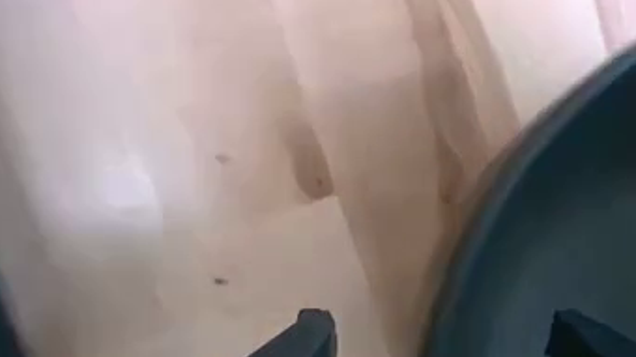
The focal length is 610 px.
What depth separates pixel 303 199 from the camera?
0.175 m

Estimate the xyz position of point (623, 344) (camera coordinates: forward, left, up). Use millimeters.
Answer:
(81, -44, -24)

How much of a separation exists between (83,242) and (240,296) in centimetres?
4.4

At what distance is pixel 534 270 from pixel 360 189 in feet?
0.176

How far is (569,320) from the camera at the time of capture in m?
0.092

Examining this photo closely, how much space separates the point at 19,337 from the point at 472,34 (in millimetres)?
147

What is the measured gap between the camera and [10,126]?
168 millimetres

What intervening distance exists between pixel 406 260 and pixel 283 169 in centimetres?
4.4

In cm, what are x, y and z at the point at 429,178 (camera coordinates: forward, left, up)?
(17.6, -3.3, 0.0)

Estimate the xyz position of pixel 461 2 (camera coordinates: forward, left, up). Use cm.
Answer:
(17.8, -4.2, 5.1)

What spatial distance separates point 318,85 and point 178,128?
0.131 feet

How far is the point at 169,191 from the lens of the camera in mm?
174

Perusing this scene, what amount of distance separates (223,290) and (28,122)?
0.219ft

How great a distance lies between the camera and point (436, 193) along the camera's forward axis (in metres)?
0.176

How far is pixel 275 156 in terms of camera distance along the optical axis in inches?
6.89

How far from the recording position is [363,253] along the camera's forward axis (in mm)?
176

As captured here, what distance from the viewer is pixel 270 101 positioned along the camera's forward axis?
0.574ft

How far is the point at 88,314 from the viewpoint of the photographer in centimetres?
17.2
